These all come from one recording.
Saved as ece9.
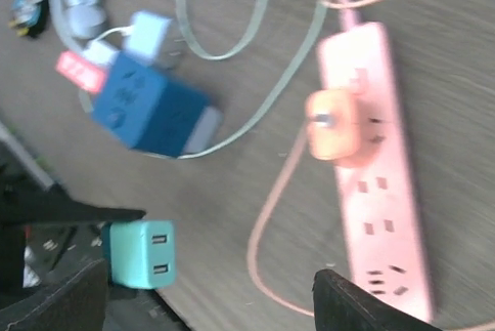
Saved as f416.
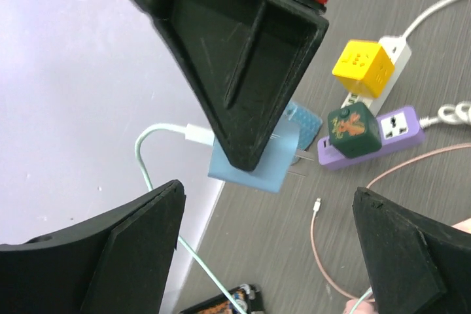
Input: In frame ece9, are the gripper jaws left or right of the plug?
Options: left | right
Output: right
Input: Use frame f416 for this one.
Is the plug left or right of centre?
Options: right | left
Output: right
